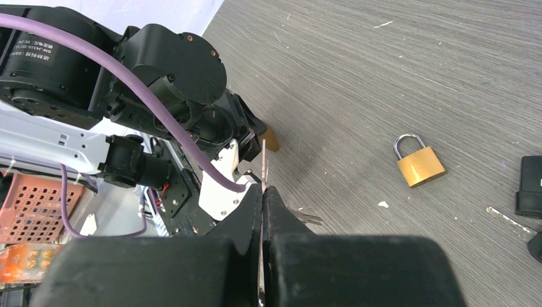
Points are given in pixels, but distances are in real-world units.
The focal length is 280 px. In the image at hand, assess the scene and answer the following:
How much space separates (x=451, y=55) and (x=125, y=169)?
504 millimetres

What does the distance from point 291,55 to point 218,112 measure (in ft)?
0.73

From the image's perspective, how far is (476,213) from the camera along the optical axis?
0.826 ft

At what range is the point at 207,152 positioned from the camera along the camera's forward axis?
309mm

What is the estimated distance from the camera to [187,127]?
25.0 cm

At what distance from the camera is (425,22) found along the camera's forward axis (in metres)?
0.33

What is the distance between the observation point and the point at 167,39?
189 millimetres

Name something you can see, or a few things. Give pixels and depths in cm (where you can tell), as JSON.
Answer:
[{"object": "silver shackle", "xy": [396, 146], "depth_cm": 31.1}, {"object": "thin silver metal key", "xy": [263, 163]}]

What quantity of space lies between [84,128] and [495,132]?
1.229ft

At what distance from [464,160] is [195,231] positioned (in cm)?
40.6

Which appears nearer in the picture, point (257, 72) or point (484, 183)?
point (484, 183)

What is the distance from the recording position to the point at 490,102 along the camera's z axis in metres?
0.27

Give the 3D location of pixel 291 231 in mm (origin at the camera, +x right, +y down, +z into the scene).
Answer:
(7, 22, 83)

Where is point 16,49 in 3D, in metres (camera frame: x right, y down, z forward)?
(-0.176, -0.075, 0.192)

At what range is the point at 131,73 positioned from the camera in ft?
0.60

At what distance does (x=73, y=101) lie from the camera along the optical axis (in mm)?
204

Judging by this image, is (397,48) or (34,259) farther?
(34,259)

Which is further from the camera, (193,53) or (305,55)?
(305,55)
